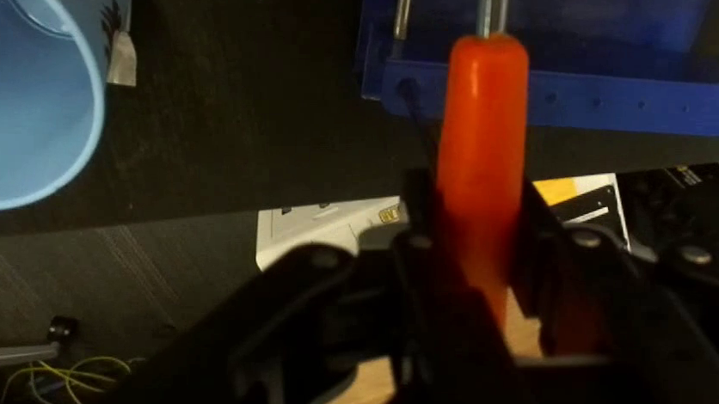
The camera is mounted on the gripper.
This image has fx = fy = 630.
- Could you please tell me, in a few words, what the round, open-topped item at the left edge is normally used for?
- Holding things or liquids
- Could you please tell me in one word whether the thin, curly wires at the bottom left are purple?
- Yellow
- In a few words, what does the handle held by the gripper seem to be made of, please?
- Smooth plastic or rubber
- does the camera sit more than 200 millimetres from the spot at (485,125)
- No
